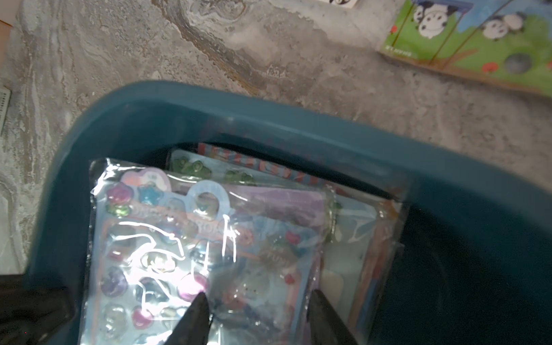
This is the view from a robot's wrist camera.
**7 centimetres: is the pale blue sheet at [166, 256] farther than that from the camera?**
Yep.

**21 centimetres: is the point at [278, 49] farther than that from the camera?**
Nope.

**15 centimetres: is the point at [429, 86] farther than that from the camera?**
Nope.

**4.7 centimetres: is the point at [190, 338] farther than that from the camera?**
Yep.

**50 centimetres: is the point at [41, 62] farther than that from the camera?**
Nope.

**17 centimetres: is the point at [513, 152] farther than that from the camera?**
Nope.

